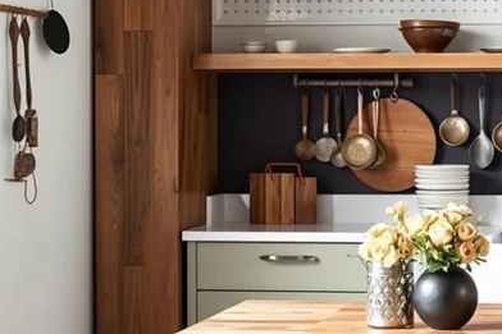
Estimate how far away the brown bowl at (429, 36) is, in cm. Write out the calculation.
Opposite edges: (399, 29), (459, 29)
Actual span parallel to the image plane ≈ 22.0 cm
Span in pixels = 459 − 399 = 60 px
Focal length ≈ 1460 px
Depth = focal length × actual span ÷ span in pixels = 1460 × 22.0 ÷ 60 = 535.3 cm
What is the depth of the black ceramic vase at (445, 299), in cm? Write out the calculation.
Opposite edges: (412, 299), (478, 299)
Actual span parallel to the image plane ≈ 14.1 cm
Span in pixels = 478 − 412 = 66 px
Depth = focal length × actual span ÷ span in pixels = 1460 × 14.1 ÷ 66 = 311.9 cm
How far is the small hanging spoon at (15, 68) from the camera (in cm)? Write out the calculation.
Opposite edges: (15, 16), (19, 144)
Actual span parallel to the image plane ≈ 38.8 cm
Span in pixels = √((19 − 15)² + (144 − 16)²) = 128 px
Depth = focal length × actual span ÷ span in pixels = 1460 × 38.8 ÷ 128 = 442.6 cm
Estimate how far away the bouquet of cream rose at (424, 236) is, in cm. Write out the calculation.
Opposite edges: (361, 244), (489, 248)
Actual span parallel to the image plane ≈ 27.6 cm
Span in pixels = √((489 − 361)² + (248 − 244)²) = 128 px
Depth = focal length × actual span ÷ span in pixels = 1460 × 27.6 ÷ 128 = 314.8 cm
